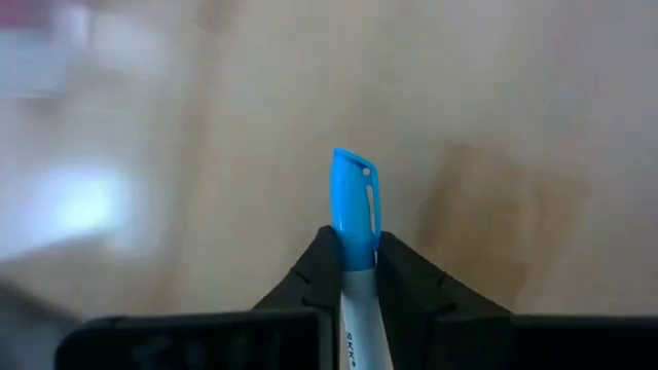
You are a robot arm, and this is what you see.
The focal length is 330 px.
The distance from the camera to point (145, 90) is 14.7 centimeters.
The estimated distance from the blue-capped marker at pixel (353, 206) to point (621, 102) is 8.4 centimeters.
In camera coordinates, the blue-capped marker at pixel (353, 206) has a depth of 9.8 centimeters.
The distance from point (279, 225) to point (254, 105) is 4.9 centimeters.
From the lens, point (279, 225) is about 13.3 centimeters away.
